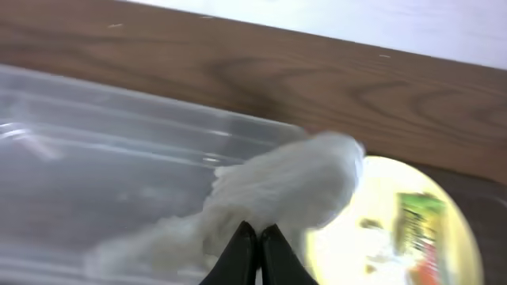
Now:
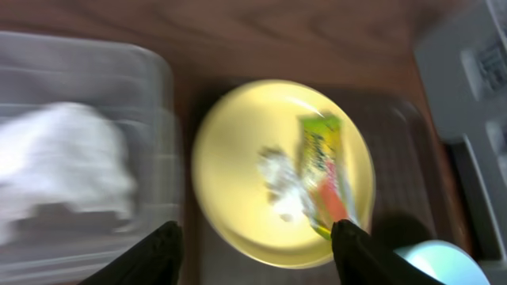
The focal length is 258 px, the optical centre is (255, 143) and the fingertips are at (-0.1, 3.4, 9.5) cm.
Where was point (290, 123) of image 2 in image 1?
[390, 198]
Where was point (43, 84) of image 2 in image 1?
[210, 140]
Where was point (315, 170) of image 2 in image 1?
[414, 251]
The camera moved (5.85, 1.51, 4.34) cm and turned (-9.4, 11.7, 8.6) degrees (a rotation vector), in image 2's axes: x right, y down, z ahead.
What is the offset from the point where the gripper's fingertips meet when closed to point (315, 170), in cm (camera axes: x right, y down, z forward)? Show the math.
Match in image 1: (414, 251)
Lens distortion: small
With the camera's turn undone = (414, 251) rotated by (9.4, -11.7, -8.6) degrees = (353, 179)
Disparity in x = 353 - 315 = 38 px
Pixels from centre = 353 - 255 = 98 px
Depth = (focal length × move right - pixels from centre × move ahead) / disparity = (258 × 5.85 - 98 × 4.34) / 38 = (1509.3 - 425.32) / 38 = 1083.98 / 38 = 28.5 cm
Right of the camera = (x - centre x) × depth / focal length = (315 - 255) × 28.5 / 258 = 6.6 cm
Down from the camera = (y - centre y) × depth / focal length = (170 - 143) × 28.5 / 258 = 3.0 cm
Offset = (right, down, depth) - fingertips = (6.6, 3.0, 28.5) - (-0.1, 3.4, 9.5) = (6.7, -0.4, 19.0) cm
Between the fingers? no
